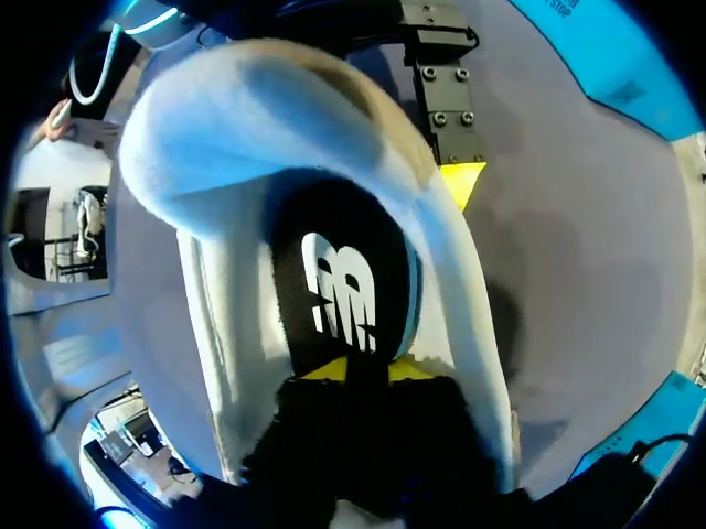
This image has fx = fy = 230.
1. How far off is pixel 500,142 from whoever took this picture?
The distance between the camera and pixel 500,142 comes out to 4.5 inches.
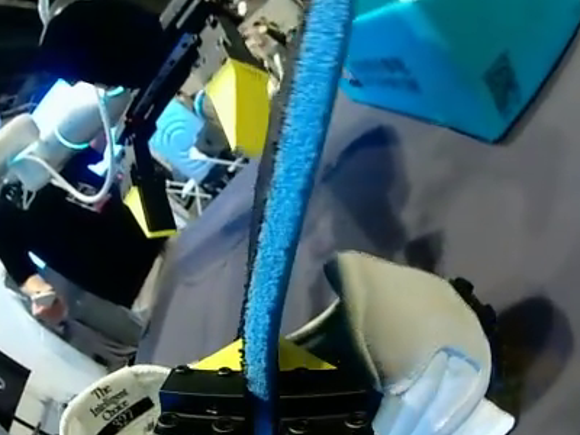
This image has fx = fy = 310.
2. How far off is the shoe located at 419,361 from whoever took this picture?
The distance between the camera and the shoe located at 419,361 comes out to 3.2 inches.
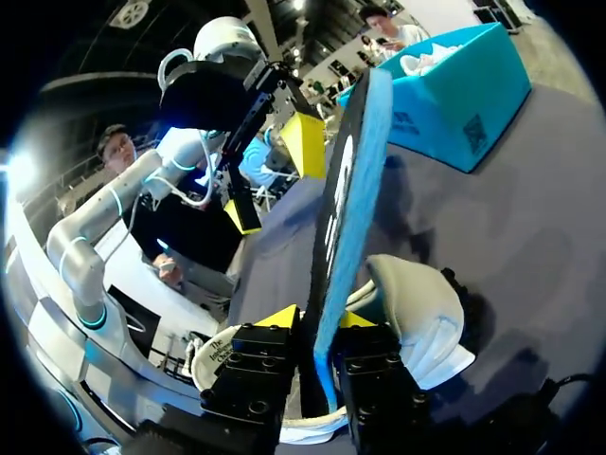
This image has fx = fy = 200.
3. How far off is pixel 396,323 from whoever took this picture?
The distance between the camera and pixel 396,323 comes out to 3.1 inches.
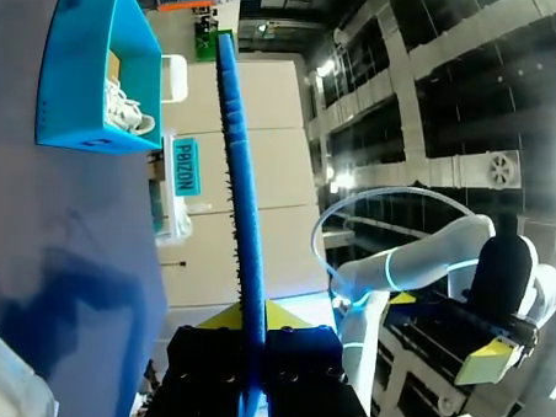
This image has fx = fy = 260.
4. How far off is pixel 333,58 from whoever took this picture?
The distance between the camera and pixel 333,58 comes out to 253.0 inches.
